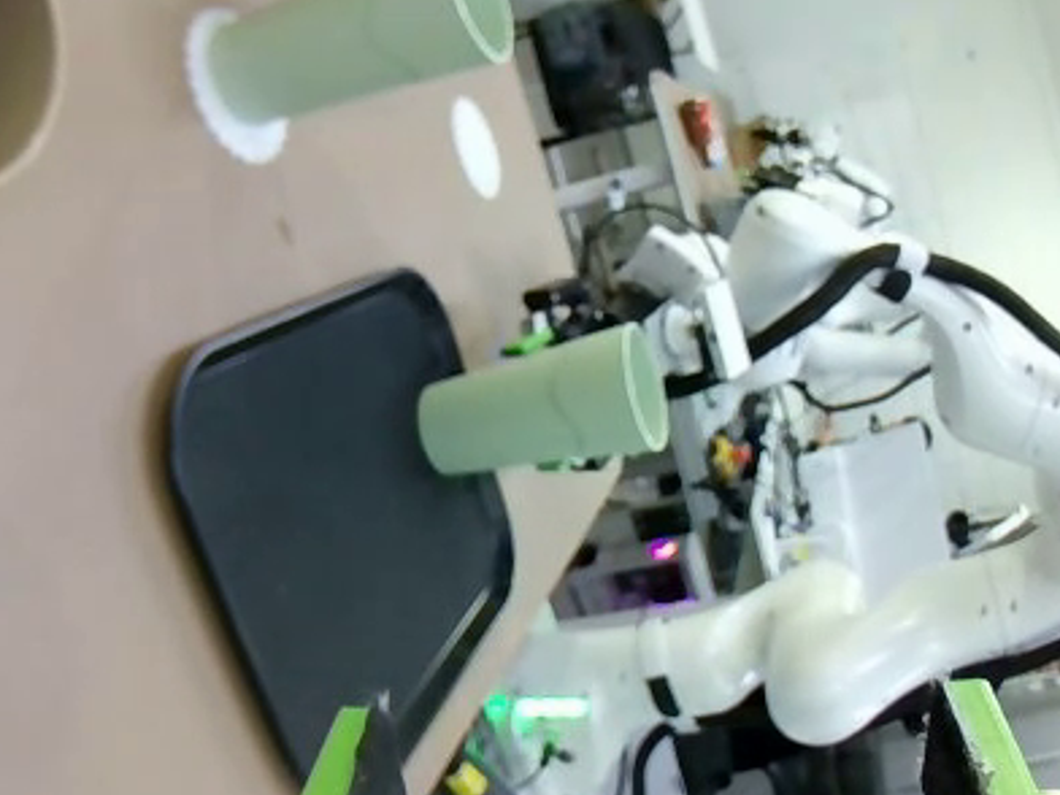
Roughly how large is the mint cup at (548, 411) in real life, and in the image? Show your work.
Physical size ≈ 17.2 cm
Edges: (422, 443), (660, 383)
Size in the image = √((660 - 422)² + (443 - 383)²) = 245 px
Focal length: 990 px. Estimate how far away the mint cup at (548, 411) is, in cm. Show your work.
Distance = focal length × physical size / size in the image = 990 × 17.2 / 245 = 69.5 cm
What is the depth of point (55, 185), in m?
0.389
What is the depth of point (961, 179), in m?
4.694
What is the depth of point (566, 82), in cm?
319.7
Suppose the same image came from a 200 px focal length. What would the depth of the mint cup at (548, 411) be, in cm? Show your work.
Distance = focal length × physical size / size in the image = 200 × 17.2 / 245 = 14.0 cm
